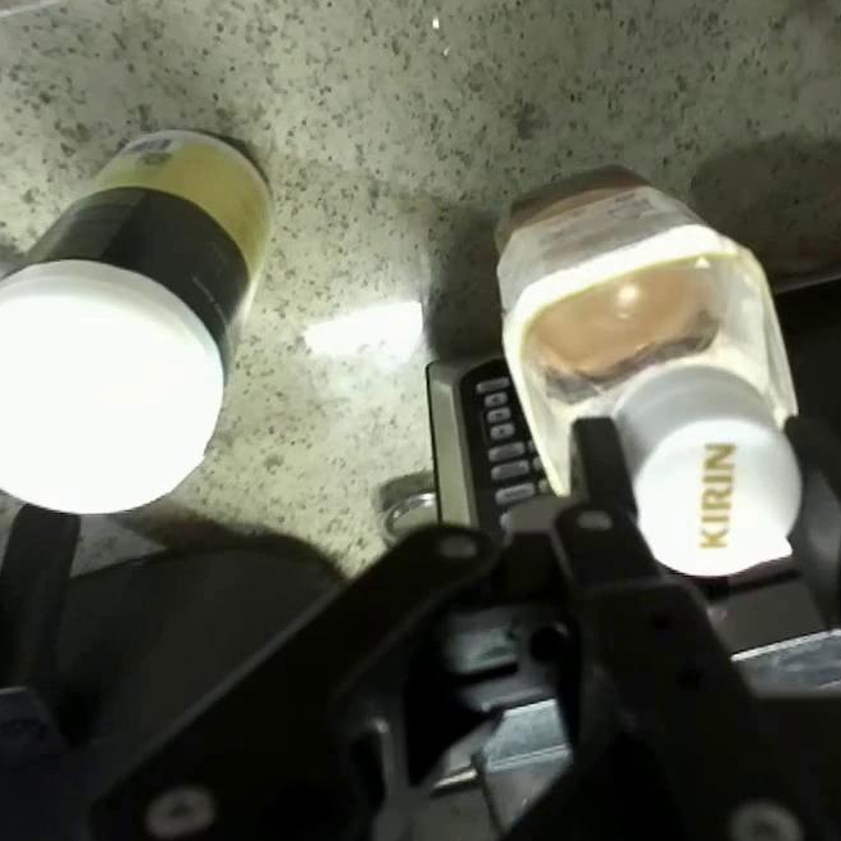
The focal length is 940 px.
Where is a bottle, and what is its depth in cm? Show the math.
Location: (642, 339)
Edge pixels: (523, 407), (781, 343)
Apparent span = √((781 - 523)² + (407 - 343)²) = 266 px
True span ≈ 5.6 cm
Depth = focal length · true span / apparent span = 940 · 5.6 / 266 = 19.8 cm
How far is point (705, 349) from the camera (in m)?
0.192
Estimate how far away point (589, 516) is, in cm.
12.8
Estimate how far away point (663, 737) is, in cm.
8.0
